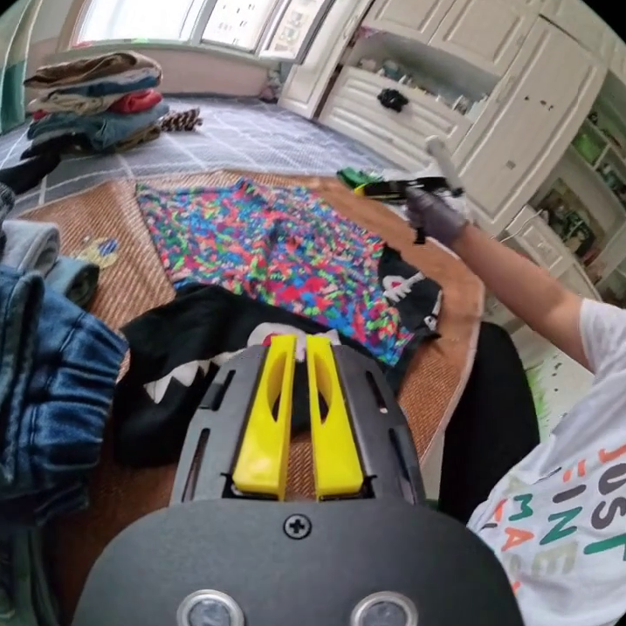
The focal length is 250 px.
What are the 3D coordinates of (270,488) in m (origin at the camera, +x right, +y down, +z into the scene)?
(-0.012, 0.048, 0.057)

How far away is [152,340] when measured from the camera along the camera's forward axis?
0.271m

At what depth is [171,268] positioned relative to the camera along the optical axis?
0.400m

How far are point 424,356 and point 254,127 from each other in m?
1.947

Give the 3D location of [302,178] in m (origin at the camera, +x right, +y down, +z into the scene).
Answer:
(-0.043, -0.623, 1.053)

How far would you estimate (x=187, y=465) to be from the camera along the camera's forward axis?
58mm

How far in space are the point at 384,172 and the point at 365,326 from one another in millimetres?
1595

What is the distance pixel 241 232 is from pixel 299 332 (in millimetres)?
315

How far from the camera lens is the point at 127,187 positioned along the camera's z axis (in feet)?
1.684

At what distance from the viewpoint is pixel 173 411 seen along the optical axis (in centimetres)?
21.6

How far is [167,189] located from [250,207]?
0.253m

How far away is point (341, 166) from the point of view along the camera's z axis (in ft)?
5.081

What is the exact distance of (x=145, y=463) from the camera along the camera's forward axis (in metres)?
0.193

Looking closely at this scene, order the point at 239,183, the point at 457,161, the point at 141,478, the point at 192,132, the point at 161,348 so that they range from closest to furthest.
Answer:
the point at 141,478, the point at 161,348, the point at 239,183, the point at 192,132, the point at 457,161

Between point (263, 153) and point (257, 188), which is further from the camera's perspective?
point (263, 153)

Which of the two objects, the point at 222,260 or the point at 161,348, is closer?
the point at 161,348

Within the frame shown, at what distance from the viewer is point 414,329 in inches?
21.70

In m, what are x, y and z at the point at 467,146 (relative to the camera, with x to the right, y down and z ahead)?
(1.316, -1.447, 1.600)

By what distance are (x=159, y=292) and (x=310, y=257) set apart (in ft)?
1.197

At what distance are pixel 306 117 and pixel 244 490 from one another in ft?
10.414

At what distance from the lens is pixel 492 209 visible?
1.694 meters

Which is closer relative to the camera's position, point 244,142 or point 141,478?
point 141,478

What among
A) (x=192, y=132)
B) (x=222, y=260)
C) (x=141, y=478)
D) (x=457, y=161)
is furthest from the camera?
(x=457, y=161)
